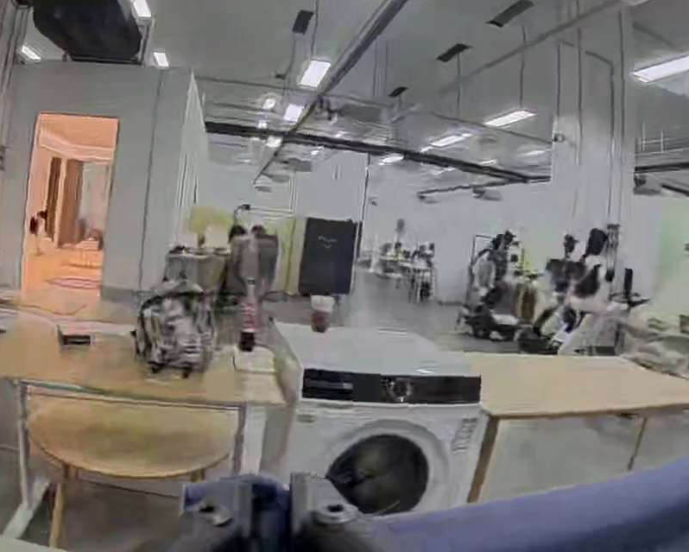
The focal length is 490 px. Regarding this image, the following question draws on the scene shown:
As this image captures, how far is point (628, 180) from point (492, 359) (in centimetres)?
580.7

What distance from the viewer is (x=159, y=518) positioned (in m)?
1.769

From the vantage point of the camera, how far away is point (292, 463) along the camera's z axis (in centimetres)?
137.7

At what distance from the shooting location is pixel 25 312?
4.367 m

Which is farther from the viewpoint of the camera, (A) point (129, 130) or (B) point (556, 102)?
(B) point (556, 102)

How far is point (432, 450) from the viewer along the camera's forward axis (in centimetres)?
148.9

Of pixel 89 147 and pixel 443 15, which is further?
pixel 443 15

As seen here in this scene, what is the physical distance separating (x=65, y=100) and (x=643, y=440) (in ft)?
23.582

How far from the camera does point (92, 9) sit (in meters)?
4.159

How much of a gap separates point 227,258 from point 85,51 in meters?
3.213

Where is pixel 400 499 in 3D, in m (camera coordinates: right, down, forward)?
(0.207, 0.752, 1.561)

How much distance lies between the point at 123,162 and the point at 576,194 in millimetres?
6073

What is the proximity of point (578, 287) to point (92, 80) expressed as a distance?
6.100m

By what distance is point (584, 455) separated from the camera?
302.6 centimetres

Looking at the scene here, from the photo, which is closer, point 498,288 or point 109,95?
point 109,95

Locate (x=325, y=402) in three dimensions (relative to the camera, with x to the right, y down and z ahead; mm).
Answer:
(-49, 358, 1369)

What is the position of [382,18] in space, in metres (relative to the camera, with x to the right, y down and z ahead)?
(0.517, -2.895, 5.103)

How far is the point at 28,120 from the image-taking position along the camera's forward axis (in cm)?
519.9

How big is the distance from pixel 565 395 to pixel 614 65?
6.632 meters

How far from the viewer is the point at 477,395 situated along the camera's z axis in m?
1.508

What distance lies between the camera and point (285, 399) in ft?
4.636
